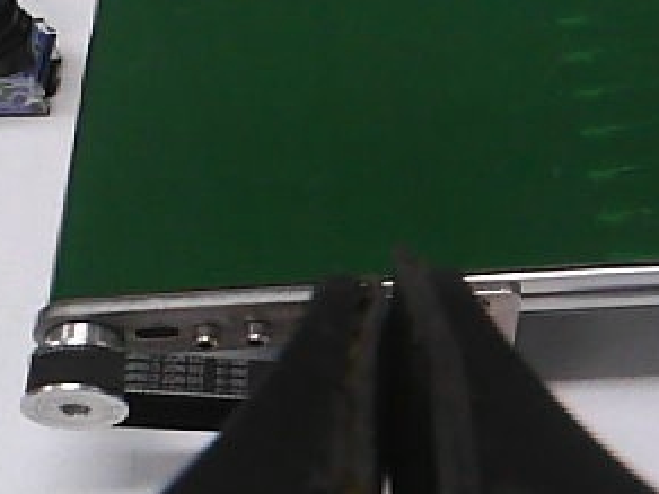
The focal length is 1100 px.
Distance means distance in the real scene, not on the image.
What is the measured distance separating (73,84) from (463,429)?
379mm

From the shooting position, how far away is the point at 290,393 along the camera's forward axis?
0.301 ft

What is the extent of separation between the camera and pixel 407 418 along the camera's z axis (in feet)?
0.361

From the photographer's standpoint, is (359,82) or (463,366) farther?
(359,82)

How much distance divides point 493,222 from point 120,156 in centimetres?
11.3

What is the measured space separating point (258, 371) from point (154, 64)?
0.103 m

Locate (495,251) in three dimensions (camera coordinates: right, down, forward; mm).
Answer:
(46, 1, 307)

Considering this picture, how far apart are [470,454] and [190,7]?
0.301m

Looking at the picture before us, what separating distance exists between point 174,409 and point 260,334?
0.033m

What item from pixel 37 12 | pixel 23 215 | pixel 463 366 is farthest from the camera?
pixel 37 12

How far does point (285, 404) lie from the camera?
0.294ft

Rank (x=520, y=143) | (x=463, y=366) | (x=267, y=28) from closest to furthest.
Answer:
(x=463, y=366), (x=520, y=143), (x=267, y=28)

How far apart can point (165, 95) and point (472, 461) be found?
0.279 metres

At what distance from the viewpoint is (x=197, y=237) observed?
1.041 feet

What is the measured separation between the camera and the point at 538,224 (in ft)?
1.018

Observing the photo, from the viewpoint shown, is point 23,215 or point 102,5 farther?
point 23,215

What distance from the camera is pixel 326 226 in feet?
1.036

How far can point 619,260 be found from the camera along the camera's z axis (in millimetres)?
303

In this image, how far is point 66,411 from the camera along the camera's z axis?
308 millimetres

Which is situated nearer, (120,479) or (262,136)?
(262,136)

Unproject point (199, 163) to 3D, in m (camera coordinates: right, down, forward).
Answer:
(-0.039, -0.025, 0.331)

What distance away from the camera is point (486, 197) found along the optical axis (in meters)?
0.316

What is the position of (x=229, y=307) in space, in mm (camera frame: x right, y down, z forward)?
(-27, 16, 306)
